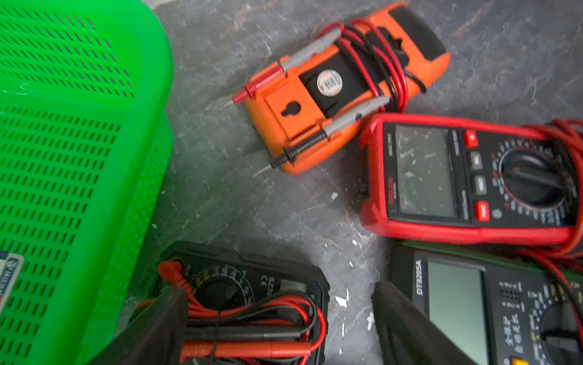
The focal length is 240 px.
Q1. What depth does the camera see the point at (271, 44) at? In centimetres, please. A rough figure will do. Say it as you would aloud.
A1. twenty-three centimetres

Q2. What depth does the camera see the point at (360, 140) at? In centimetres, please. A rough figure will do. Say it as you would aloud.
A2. eighteen centimetres

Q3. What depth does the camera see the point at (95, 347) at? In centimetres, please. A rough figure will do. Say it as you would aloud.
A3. fourteen centimetres

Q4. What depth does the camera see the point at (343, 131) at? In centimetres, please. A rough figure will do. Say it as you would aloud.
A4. seventeen centimetres

